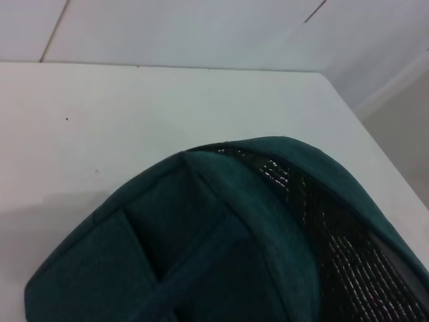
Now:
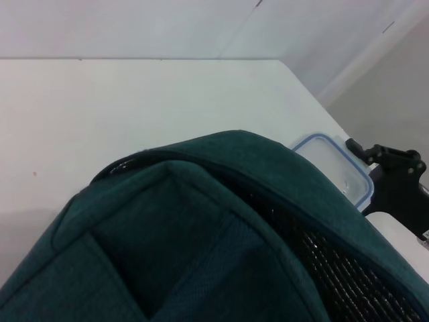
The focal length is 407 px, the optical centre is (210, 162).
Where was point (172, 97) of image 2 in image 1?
[218, 106]
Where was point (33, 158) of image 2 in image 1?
[96, 156]
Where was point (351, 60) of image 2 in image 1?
[392, 76]
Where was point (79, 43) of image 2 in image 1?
[139, 52]
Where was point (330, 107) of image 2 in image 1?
[366, 121]
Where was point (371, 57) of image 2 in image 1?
[413, 74]
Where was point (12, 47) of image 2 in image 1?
[82, 53]
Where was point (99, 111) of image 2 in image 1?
[152, 115]
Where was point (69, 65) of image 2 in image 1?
[128, 71]
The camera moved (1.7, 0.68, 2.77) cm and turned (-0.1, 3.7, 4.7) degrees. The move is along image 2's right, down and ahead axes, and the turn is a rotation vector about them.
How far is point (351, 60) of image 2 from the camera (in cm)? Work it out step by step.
Match in image 1: (392, 76)
Lens distortion: small
Corrected for the turn = (392, 76) rotated by (0.1, -3.7, -4.7) degrees = (354, 64)
Parallax in y = 64 − 60 = 4 px, too small to triangulate
Depth ≈ 119.6 cm
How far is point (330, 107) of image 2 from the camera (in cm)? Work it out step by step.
Match in image 1: (366, 121)
Lens distortion: small
Corrected for the turn = (366, 121) rotated by (0.1, -3.7, -4.7) degrees = (333, 110)
Parallax in x = 333 − 330 = 3 px, too small to triangulate
Depth ≈ 157.9 cm
